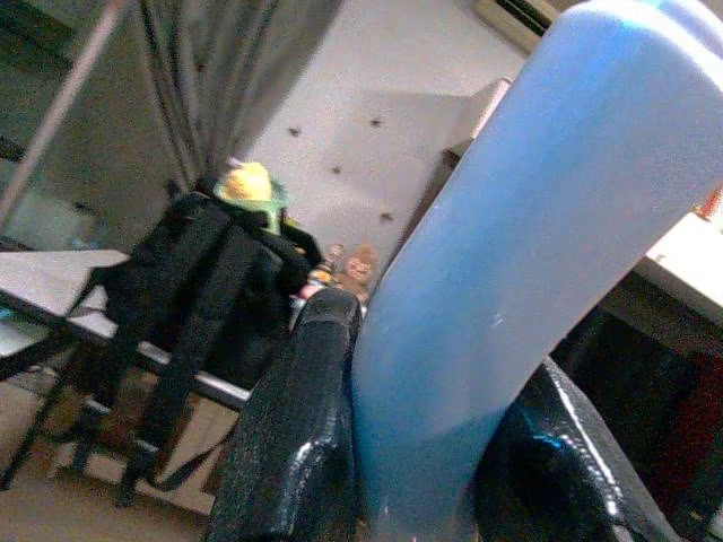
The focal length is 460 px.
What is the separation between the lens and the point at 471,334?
0.193 ft

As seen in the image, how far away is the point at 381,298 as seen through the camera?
0.06 metres

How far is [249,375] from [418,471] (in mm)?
639

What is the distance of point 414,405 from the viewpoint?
6.2 centimetres

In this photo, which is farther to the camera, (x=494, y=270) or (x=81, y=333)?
(x=81, y=333)

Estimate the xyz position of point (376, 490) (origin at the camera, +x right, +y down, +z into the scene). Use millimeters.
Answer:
(2, 32, 65)

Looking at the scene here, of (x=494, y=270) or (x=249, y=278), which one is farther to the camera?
(x=249, y=278)

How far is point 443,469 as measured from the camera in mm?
64

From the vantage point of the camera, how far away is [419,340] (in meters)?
0.06

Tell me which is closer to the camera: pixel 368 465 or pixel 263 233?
pixel 368 465

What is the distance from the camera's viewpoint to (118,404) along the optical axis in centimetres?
55.9

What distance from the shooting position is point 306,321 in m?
0.08

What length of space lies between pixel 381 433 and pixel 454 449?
0.01 metres

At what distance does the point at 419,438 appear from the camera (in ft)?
0.21

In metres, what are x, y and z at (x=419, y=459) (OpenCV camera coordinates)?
(0.008, 0.027, 0.063)

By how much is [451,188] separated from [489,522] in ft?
0.15

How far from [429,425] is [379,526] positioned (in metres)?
0.02

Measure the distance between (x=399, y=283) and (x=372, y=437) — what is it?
0.072 feet

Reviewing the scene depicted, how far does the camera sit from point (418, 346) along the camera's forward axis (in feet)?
0.20

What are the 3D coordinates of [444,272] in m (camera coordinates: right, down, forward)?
(0.011, 0.001, 0.059)

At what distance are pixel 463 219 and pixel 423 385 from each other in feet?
0.07
